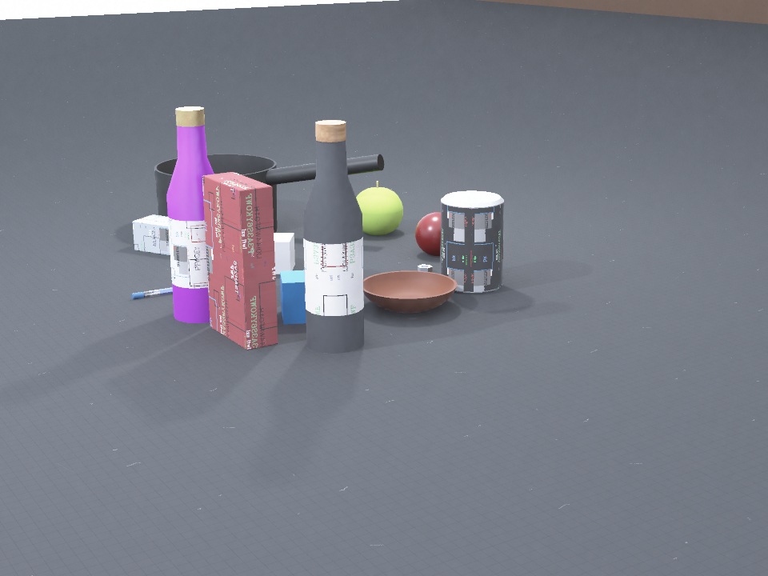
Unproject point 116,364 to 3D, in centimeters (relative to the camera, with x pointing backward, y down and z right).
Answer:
(-120.4, 7.6, -26.7)

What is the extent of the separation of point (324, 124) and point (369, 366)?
0.791ft

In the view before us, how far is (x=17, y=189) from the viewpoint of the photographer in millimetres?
2004

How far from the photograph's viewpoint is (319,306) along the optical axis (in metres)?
1.217

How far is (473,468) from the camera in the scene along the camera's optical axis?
96.8cm

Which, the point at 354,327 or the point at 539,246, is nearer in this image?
the point at 354,327

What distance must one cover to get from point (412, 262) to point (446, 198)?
0.164 m

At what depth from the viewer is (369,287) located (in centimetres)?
138.6

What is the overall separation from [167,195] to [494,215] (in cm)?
37.3

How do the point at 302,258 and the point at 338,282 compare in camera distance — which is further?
the point at 302,258

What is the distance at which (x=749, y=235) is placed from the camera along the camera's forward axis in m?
1.668

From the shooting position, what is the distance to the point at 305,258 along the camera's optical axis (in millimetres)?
1220

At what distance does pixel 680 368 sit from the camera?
3.867 feet

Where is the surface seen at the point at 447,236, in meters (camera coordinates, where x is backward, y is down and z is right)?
(-1.407, -0.060, 0.074)

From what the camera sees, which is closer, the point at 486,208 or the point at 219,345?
the point at 219,345

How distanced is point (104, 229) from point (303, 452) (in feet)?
2.751

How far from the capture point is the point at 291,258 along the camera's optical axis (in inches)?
59.48
